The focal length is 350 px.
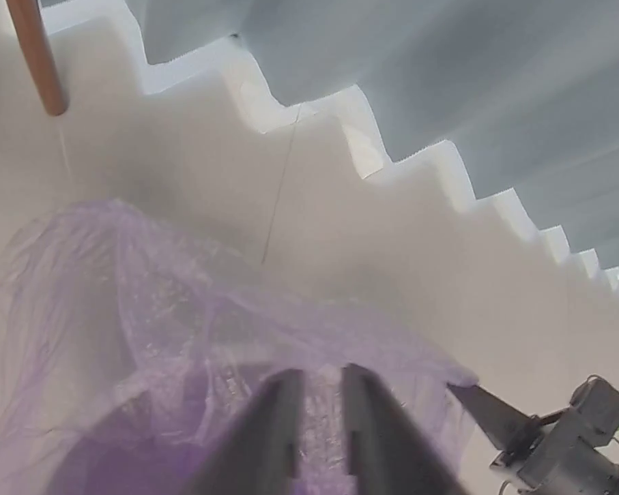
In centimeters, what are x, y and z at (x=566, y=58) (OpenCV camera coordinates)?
(30.3, -21.0, 31.7)

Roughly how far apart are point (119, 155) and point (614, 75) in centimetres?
68.1

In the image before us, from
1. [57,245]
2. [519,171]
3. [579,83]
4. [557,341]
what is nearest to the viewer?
[57,245]

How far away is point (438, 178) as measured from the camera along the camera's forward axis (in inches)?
25.76

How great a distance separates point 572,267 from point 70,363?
3.557ft

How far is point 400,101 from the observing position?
0.530 m

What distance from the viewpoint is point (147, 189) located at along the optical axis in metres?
0.398

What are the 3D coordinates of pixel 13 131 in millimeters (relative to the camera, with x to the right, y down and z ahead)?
(-351, -124, 328)

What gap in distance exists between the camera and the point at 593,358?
2.661 feet

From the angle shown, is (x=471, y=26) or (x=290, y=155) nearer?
(x=471, y=26)

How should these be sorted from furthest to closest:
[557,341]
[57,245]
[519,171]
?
[557,341] → [519,171] → [57,245]

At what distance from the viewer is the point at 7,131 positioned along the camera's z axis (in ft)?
1.063

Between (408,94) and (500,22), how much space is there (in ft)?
0.614

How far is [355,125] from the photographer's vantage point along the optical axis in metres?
0.590

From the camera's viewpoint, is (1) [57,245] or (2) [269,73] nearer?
(1) [57,245]

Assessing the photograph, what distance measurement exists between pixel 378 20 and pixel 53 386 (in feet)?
1.738

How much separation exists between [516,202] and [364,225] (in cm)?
45.9

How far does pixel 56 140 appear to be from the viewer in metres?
0.351

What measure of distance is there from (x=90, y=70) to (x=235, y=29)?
206mm

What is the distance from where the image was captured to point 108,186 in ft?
1.232

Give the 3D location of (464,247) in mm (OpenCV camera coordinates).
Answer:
(293, 5, 644)

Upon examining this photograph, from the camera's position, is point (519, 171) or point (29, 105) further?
point (519, 171)

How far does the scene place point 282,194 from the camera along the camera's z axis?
501 mm
